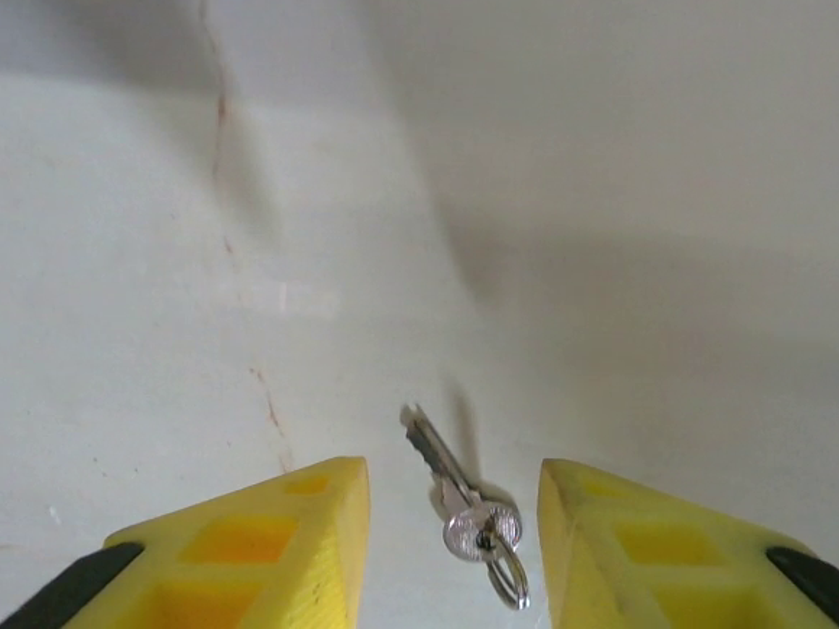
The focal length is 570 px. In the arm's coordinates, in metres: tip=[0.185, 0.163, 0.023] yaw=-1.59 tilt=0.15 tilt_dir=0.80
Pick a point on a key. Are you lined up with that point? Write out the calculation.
Key: at (475, 525)
Spot straight below the gripper: (463, 435)
Error right in the picture ≈ 0.003 m
Error up in the picture ≈ -0.021 m
Picture right, in the arm's axes = (cos(yaw), sin(yaw)) = (cos(-1.59), sin(-1.59)) = (-0.019, -1.000)
Picture up, in the arm's axes = (-sin(yaw), cos(yaw)) = (1.000, -0.019)
Move = error right · picture right + error up · picture up = 0.003 · (-0.019, -1.000) + (-0.021) · (1.000, -0.019) = (-0.021, -0.003) m
New position = tip + move = (0.185, 0.163) + (-0.021, -0.003) = (0.164, 0.160) m
Length of the move = √((-0.021)² + (-0.003)²) = 0.021 m
Lined up (within 0.02 m)? 0.021 ≥ 0.02, so no
